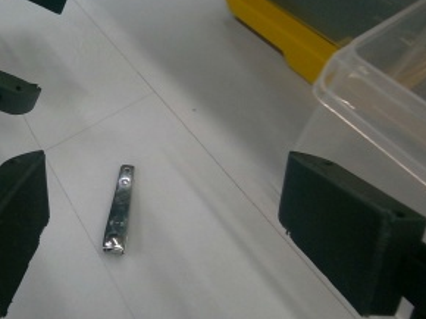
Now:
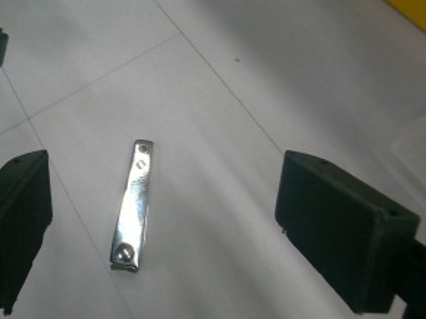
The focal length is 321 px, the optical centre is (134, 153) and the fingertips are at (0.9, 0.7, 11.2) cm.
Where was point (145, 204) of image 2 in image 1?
[128, 208]
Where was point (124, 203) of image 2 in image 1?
[112, 207]
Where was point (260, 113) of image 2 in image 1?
[211, 146]
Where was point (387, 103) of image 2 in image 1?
[298, 138]
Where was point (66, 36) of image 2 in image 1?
[73, 93]
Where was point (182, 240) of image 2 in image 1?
[156, 234]
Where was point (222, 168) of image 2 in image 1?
[184, 184]
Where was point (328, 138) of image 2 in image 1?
[259, 162]
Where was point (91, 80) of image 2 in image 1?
[90, 124]
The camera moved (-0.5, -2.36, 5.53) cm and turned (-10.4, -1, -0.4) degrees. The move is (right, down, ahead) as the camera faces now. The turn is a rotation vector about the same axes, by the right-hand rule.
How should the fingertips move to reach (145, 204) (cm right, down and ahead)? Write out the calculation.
Match in image 1: (128, 208)
Lens distortion: small
Corrected for the turn = (128, 208) rotated by (10.4, 1, 0.4) degrees = (133, 149)
Disparity in y = 149 − 204 = -55 px
Pixels from centre = 149 − 153 = -4 px
Depth = (focal length × move down − pixels from centre × move ahead) / disparity = (321 × (-2.36) − (-4) × 5.53) / (-55) = (-757.56 − (-22.12)) / (-55) = -735.44 / (-55) = 13.4 cm
Right of the camera = (x − centre x) × depth / focal length = (145 − 134) × 13.4 / 321 = 0.5 cm
Down from the camera = (y − centre y) × depth / focal length = (204 − 153) × 13.4 / 321 = 2.1 cm
Offset = (right, down, depth) − fingertips = (0.5, 2.1, 13.4) − (0.9, 0.7, 11.2) = (-0.4, 1.4, 2.2) cm
If I closed now, would that point be between the fingertips? no
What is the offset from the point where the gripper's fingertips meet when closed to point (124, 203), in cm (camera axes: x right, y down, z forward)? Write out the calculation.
Match in image 1: (112, 207)
Lens distortion: small
Corrected for the turn = (112, 207) rotated by (10.4, 1, 0.4) degrees = (118, 148)
Disparity in y = 148 − 203 = -55 px
Pixels from centre = 148 − 153 = -5 px
Depth = (focal length × move down − pixels from centre × move ahead) / disparity = (321 × (-2.36) − (-5) × 5.53) / (-55) = (-757.56 − (-27.65)) / (-55) = -729.91 / (-55) = 13.3 cm
Right of the camera = (x − centre x) × depth / focal length = (124 − 134) × 13.3 / 321 = -0.4 cm
Down from the camera = (y − centre y) × depth / focal length = (203 − 153) × 13.3 / 321 = 2.1 cm
Offset = (right, down, depth) − fingertips = (-0.4, 2.1, 13.3) − (0.9, 0.7, 11.2) = (-1.3, 1.4, 2.1) cm
If I closed now, would that point be between the fingertips? no
